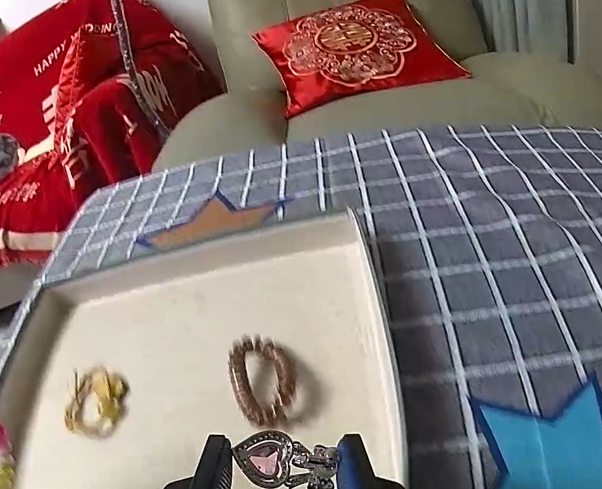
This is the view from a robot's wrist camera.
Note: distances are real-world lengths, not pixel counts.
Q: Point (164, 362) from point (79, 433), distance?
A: 81 mm
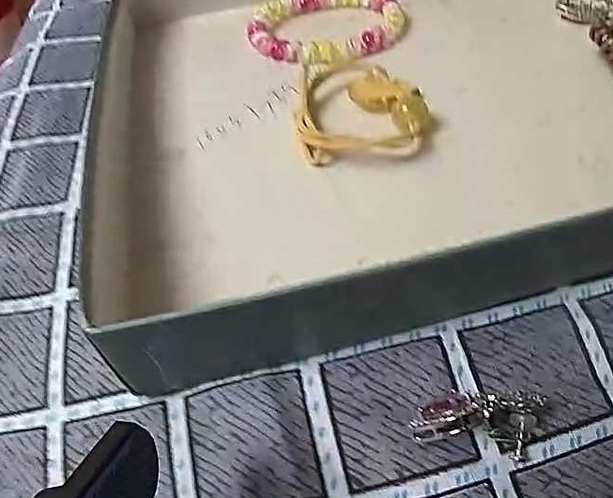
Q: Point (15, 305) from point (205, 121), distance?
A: 99 mm
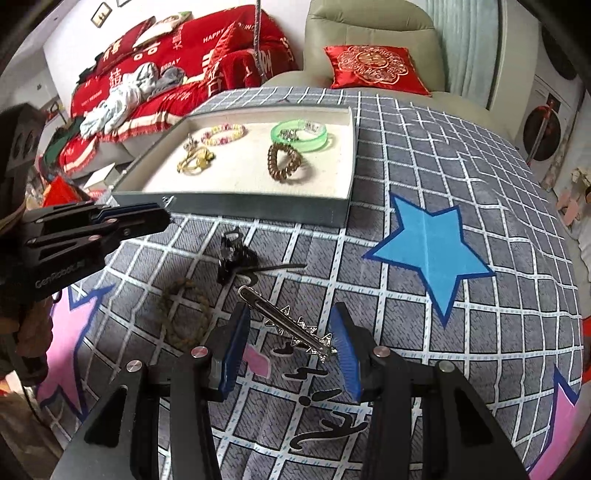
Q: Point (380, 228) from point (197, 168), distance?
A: 227 mm
